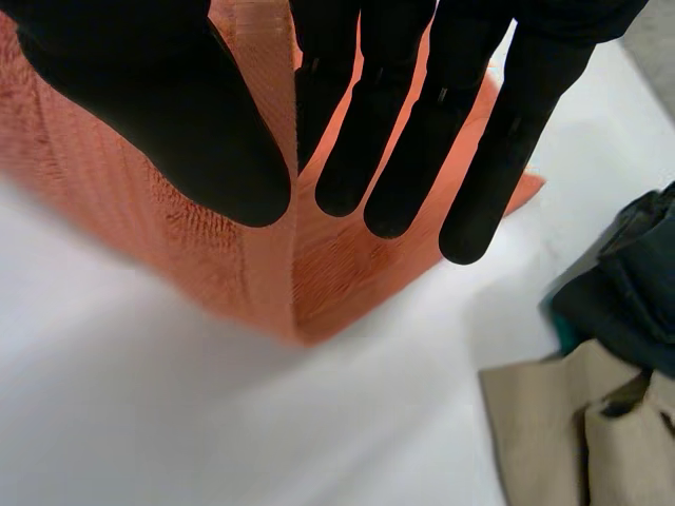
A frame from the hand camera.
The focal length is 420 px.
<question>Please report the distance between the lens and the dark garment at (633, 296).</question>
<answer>Roughly 22.7 cm from the viewpoint.</answer>
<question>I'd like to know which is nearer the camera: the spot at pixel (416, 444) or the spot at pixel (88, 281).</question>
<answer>It looks like the spot at pixel (88, 281) is nearer.</answer>
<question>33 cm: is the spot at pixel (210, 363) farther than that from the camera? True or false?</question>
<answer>False</answer>
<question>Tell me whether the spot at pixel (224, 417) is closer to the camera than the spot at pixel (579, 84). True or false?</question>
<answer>True</answer>
